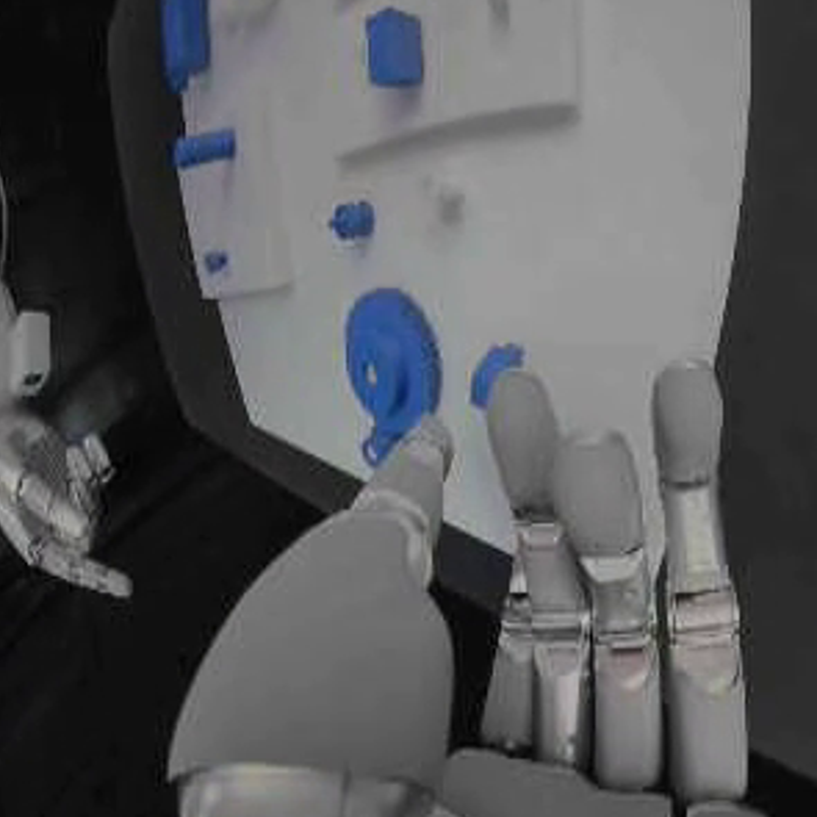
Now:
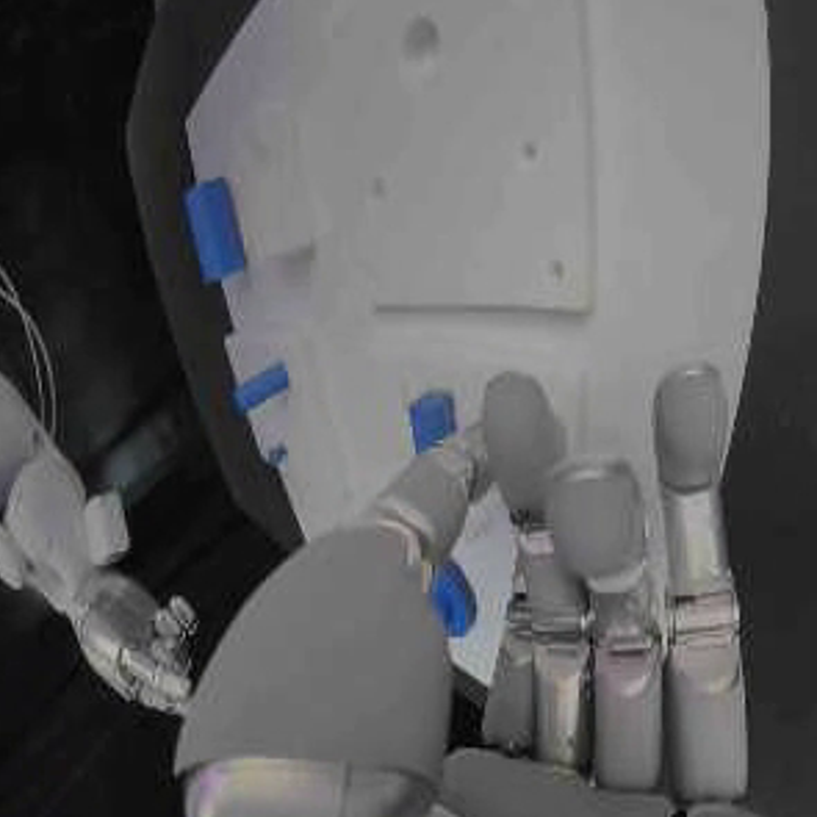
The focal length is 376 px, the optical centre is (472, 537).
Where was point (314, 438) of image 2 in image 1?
[256, 212]
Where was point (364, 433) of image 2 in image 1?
[311, 173]
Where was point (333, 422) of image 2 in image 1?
[279, 186]
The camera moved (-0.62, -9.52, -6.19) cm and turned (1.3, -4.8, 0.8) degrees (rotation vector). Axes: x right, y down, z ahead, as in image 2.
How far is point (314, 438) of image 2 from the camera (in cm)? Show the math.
In image 1: (256, 212)
Lens distortion: too large to triangulate
Depth ≈ 24.7 cm
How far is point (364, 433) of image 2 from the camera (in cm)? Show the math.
In image 1: (311, 173)
Lens distortion: too large to triangulate
Depth ≈ 22.1 cm
